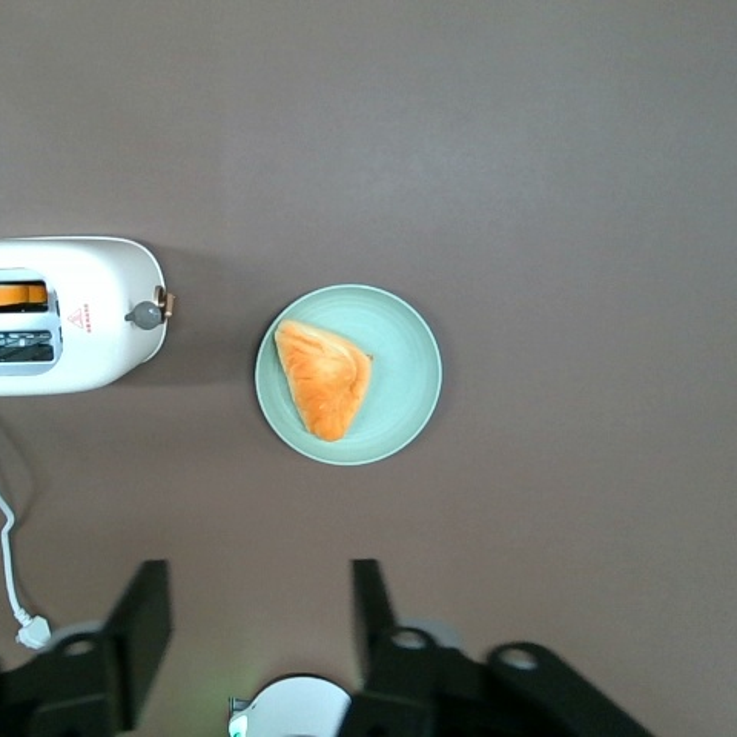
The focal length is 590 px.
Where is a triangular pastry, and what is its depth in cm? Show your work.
Position in the image: (321, 376)
Endpoints: (281, 363), (361, 402)
Span in pixels = √((361 - 281)² + (402 - 363)²) = 89 px
Real span ≈ 9.6 cm
Distance from the camera = focal length · real span / span in pixels = 590 · 9.6 / 89 = 63.6 cm
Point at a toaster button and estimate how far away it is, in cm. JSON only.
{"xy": [143, 317], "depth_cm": 50.5}
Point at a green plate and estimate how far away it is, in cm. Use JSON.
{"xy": [395, 423], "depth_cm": 65.6}
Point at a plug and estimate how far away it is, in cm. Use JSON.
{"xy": [34, 630], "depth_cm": 71.7}
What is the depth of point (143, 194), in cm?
61.8
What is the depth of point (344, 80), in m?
0.592
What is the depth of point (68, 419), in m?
0.671
